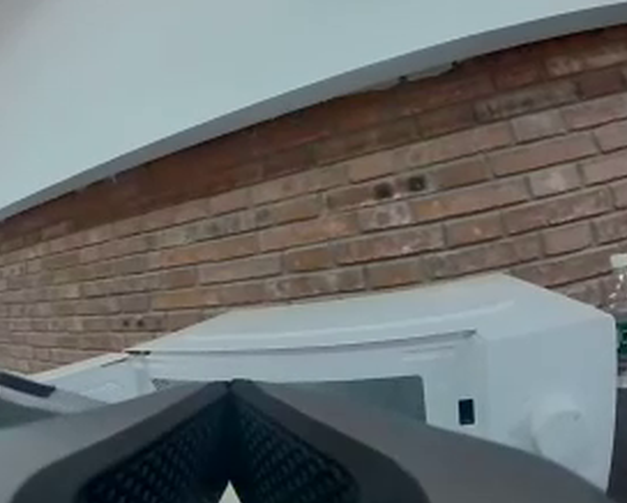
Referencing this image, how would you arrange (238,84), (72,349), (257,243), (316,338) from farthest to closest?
(72,349), (257,243), (238,84), (316,338)

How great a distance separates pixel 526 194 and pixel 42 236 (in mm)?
1517

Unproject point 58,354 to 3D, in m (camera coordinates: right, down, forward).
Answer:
(-0.924, 0.413, 1.062)

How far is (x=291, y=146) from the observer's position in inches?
31.48

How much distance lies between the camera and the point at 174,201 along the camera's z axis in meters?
0.90

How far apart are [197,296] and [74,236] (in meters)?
0.56

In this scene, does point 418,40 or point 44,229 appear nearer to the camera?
point 418,40

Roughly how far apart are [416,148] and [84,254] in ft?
3.46

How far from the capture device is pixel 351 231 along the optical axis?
2.534 ft

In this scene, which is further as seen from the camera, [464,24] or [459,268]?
[459,268]

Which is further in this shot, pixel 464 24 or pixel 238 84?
pixel 238 84

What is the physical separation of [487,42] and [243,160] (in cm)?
60.1

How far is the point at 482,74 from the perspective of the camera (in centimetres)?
67.7

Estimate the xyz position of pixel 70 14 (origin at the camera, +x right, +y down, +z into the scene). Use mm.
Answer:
(-815, -824, 849)

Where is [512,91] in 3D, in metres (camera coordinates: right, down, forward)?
(0.431, -0.320, 0.664)

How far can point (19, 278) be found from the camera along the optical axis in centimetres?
113.0

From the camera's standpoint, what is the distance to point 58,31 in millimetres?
865

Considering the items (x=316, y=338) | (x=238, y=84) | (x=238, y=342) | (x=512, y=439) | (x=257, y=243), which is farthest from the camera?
(x=257, y=243)

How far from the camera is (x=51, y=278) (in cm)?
106.3

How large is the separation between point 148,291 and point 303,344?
0.78m

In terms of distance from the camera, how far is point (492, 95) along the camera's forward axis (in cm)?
67.7

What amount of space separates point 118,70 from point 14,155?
0.59 metres

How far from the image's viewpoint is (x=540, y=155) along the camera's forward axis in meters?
0.66
